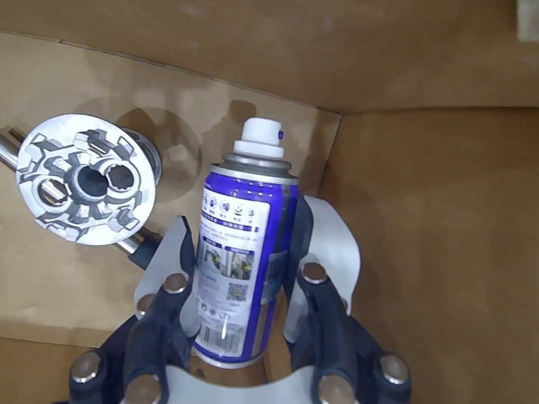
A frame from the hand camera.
the spray can seen at (251, 193) measured width: 38 millimeters
length of the spray can seen at (251, 193): 110 millimeters
less depth (the spray can seen at (251, 193) vs the long metal rod seen at (0, 143)): the spray can
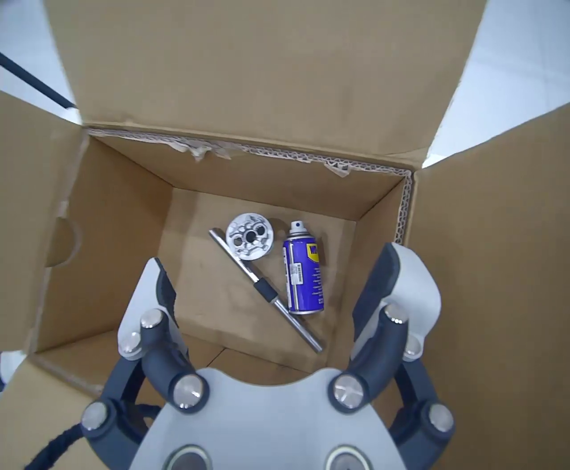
less depth (the box seen at (315, 121) vs the spray can seen at (305, 297)): the box
